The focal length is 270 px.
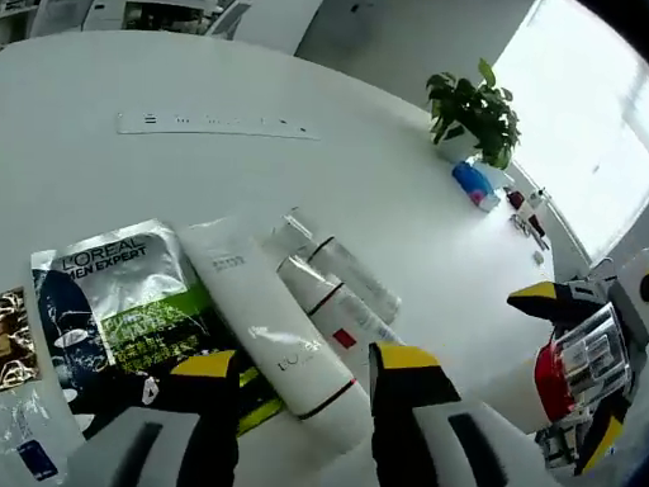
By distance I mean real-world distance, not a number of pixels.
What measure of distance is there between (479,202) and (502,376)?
0.478 metres

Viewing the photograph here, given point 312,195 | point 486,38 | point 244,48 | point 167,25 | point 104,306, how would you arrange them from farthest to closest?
point 167,25
point 486,38
point 244,48
point 312,195
point 104,306

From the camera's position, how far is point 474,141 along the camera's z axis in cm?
68.9

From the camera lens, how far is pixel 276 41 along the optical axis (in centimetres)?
207.1

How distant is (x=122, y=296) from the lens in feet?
0.426

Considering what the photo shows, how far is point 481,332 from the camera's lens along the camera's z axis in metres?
0.293

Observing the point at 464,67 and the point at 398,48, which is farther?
the point at 398,48

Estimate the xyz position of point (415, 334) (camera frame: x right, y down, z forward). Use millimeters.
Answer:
(87, 87, 238)

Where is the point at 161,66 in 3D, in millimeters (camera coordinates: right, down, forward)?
(-289, -314, 337)

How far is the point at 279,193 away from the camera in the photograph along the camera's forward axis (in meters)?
0.270

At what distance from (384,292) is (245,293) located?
4.31 inches

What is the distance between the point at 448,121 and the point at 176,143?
75.0 cm

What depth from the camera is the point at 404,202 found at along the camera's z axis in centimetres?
40.1

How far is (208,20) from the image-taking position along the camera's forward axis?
74.02 inches

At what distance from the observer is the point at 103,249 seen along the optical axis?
0.452 feet

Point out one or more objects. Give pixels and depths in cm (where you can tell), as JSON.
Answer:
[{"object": "potted plant", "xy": [473, 110], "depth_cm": 65.3}, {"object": "blue bottle", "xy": [473, 183], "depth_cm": 63.1}, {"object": "black-and-green mask sachet", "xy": [117, 301], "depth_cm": 12.6}, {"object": "long white tube", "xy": [273, 326], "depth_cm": 15.4}, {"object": "power strip", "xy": [212, 124], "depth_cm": 29.1}, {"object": "clear sachet", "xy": [22, 440]}]

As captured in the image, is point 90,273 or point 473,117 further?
point 473,117

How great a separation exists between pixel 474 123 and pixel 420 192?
0.444 meters
